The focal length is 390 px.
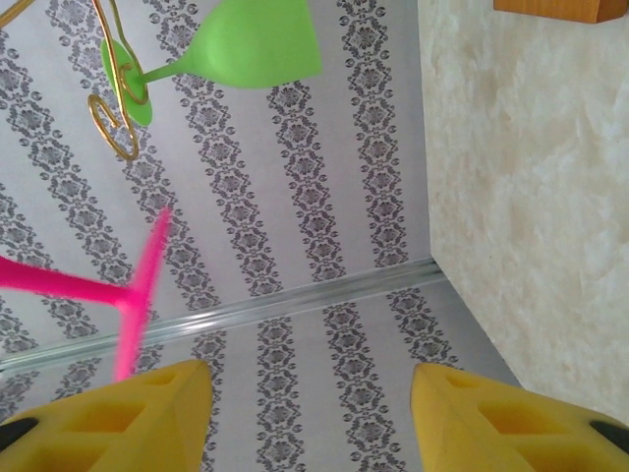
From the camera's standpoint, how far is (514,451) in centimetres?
5.6

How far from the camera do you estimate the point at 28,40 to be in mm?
547

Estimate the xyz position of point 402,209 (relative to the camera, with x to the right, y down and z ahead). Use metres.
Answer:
(0.181, -0.056, 0.743)

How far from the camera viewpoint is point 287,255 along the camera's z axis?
772mm

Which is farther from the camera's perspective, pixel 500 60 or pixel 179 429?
pixel 500 60

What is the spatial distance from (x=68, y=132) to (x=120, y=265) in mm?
258

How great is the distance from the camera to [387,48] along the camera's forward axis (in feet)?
1.954

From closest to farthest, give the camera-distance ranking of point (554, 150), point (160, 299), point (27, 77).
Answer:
point (554, 150) → point (27, 77) → point (160, 299)

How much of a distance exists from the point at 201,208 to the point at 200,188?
40 millimetres

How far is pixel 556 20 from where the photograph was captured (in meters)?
0.287

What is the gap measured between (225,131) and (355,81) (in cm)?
22.6

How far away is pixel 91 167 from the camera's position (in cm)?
64.8

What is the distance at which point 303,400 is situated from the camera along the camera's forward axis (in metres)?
0.626

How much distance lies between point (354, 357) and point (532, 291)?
343 millimetres

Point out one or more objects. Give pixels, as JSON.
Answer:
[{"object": "green plastic glass", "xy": [258, 44]}]

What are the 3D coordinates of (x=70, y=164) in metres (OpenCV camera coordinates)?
(-0.399, -0.125, 0.643)

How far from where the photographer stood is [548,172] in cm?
33.7

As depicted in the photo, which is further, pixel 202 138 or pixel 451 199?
pixel 202 138
